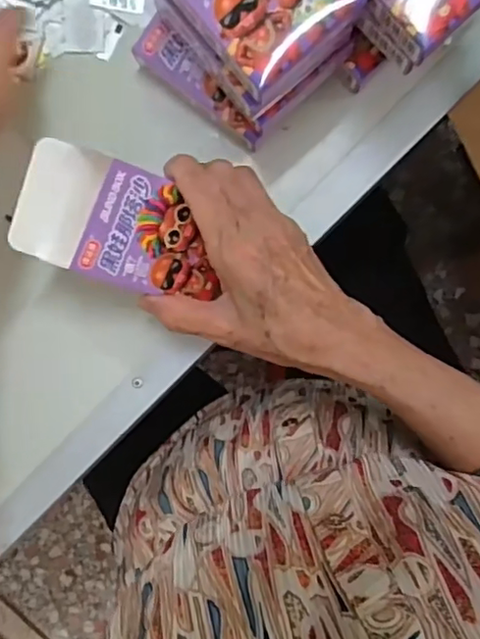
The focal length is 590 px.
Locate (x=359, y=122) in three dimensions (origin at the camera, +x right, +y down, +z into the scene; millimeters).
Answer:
(75, -121, 383)

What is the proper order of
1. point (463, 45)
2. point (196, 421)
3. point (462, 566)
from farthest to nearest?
1. point (196, 421)
2. point (463, 45)
3. point (462, 566)

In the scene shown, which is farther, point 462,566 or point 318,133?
point 318,133

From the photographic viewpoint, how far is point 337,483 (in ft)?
1.106

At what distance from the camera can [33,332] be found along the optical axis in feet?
1.323

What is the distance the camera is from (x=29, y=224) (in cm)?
32.7

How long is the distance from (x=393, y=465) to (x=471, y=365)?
0.736 m

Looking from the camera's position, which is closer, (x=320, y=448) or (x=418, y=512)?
(x=418, y=512)

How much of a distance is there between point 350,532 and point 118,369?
0.187 m

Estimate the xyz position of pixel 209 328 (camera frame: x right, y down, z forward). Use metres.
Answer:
(-0.018, 0.007, 0.341)

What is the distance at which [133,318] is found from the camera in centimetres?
39.2

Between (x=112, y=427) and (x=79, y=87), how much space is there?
22.2cm

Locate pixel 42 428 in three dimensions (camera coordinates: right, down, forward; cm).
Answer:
(-13.8, 7.8, 40.4)

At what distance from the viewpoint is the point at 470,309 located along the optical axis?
1.007 meters

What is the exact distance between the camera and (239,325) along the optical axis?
334 millimetres

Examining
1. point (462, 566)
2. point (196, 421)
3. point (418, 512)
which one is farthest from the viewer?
point (196, 421)

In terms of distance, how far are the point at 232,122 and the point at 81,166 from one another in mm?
96

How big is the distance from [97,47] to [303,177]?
154 millimetres

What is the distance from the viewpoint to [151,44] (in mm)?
367

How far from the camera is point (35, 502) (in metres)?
0.406

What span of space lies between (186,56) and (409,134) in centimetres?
14.2

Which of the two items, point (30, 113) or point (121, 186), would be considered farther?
point (30, 113)

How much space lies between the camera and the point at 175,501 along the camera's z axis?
1.368ft
